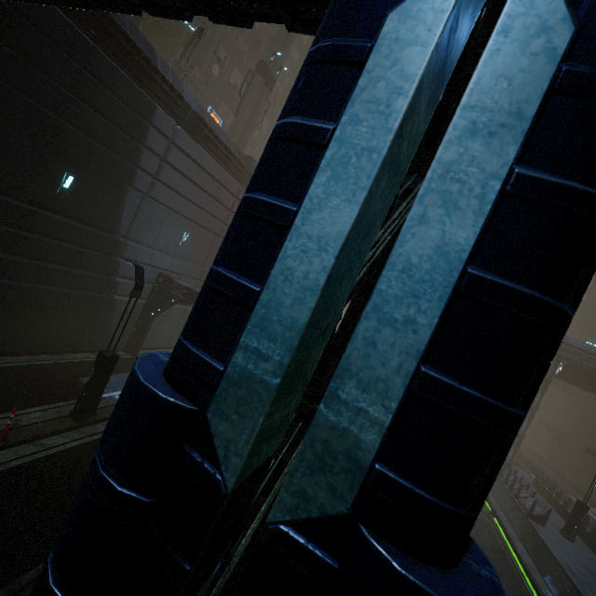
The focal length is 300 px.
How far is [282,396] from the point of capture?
2.78 ft

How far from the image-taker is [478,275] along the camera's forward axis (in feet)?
2.20

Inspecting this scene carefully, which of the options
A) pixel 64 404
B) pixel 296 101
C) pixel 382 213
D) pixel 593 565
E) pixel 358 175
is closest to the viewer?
pixel 358 175

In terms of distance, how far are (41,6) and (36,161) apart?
4.39 m

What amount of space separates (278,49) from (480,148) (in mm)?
30010

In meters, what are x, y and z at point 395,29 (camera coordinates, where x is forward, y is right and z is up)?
(0.80, 0.26, 0.73)

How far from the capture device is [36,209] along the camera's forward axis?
35.0 ft

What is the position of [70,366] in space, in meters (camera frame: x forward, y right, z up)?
(13.05, -9.97, -3.00)

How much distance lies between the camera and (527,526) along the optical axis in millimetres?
18812

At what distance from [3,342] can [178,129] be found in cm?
1159

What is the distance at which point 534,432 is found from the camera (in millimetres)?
51844

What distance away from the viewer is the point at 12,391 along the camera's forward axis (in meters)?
10.1

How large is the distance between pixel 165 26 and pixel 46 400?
26.4 m

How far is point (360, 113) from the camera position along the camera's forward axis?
804mm

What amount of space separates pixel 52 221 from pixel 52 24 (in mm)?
6100

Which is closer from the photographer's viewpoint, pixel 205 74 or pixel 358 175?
pixel 358 175

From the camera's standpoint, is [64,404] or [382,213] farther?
[64,404]

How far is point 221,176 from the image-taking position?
58.1ft

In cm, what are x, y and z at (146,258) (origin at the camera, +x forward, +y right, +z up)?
(1551, -788, 206)

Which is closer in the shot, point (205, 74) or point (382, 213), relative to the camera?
point (382, 213)

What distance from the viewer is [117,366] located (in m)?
14.9

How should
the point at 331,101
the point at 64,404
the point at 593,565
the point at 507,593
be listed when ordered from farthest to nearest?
the point at 593,565 → the point at 507,593 → the point at 64,404 → the point at 331,101

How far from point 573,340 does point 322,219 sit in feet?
125
